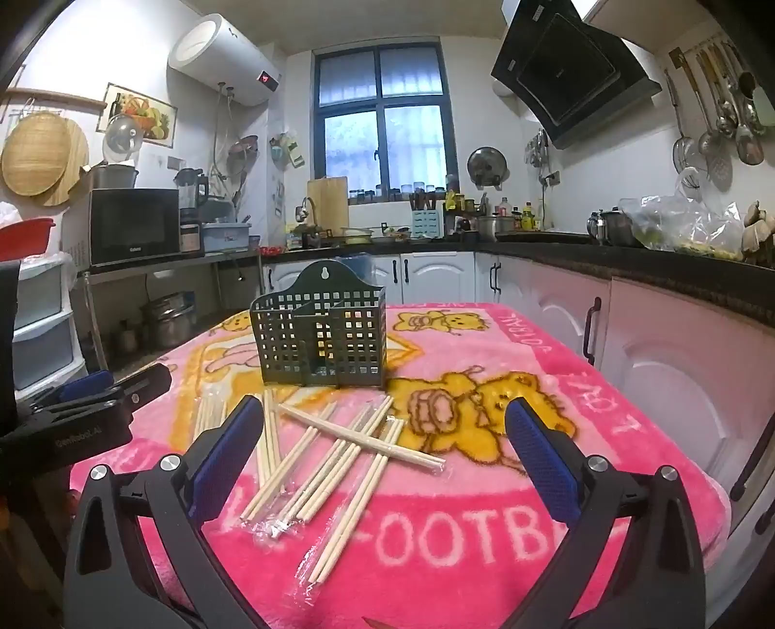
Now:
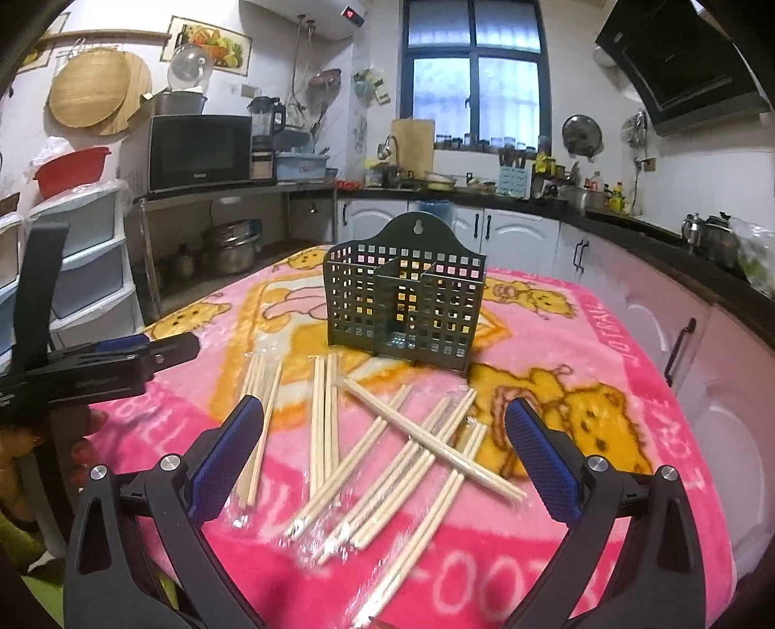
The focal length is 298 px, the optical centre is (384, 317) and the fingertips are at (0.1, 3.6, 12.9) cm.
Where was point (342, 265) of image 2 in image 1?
[266, 313]
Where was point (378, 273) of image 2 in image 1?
[295, 314]
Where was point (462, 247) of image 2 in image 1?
[363, 284]
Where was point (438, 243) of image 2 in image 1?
[343, 283]
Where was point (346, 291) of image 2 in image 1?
[272, 335]
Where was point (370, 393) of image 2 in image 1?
[302, 411]
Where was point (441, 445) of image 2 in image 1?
[365, 437]
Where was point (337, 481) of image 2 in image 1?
[279, 475]
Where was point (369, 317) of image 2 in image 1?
[294, 354]
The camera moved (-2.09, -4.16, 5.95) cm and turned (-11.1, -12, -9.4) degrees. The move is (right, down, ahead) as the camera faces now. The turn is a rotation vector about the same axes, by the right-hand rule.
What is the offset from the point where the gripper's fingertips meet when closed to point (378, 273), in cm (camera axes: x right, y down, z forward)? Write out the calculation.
Match in image 1: (295, 314)
Lens distortion: small
Without the rotation = (295, 314) rotated by (11.1, 12, 9.4) degrees = (365, 247)
Parallax in y = 247 - 273 = -26 px
Pixels from centre = 247 - 317 = -70 px
Depth = (focal length × move down - pixels from centre × move ahead) / parallax = (298 × (-4.16) - (-70) × 5.95) / (-26) = (-1239.68 - (-416.5)) / (-26) = -823.18 / (-26) = 31.7 cm
Right of the camera = (x - centre x) × depth / focal length = (378 - 384) × 31.7 / 298 = -0.6 cm
Down from the camera = (y - centre y) × depth / focal length = (273 - 317) × 31.7 / 298 = -4.7 cm
From the fingertips = (right, down, depth) - fingertips = (-0.6, -4.7, 31.7) - (0.1, 3.6, 12.9) = (-0.7, -8.3, 18.8) cm
Between the fingers? no
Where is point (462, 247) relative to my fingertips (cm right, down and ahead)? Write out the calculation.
Match in image 1: (363, 284)
Lens distortion: too large to triangulate
Depth by eye ≈ 33.8 cm
Right of the camera ≈ 9.2 cm
Down from the camera ≈ -8.3 cm
From the fingertips = (right, down, depth) - fingertips = (9.2, -8.3, 33.8) - (0.1, 3.6, 12.9) = (9.1, -11.9, 20.9) cm
Between the fingers? no
